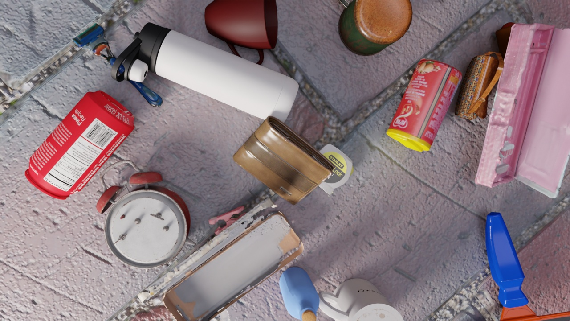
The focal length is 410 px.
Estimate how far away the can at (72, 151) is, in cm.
54.7
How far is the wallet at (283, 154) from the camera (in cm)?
58.2
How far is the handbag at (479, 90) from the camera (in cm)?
54.5
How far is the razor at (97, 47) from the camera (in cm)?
57.3
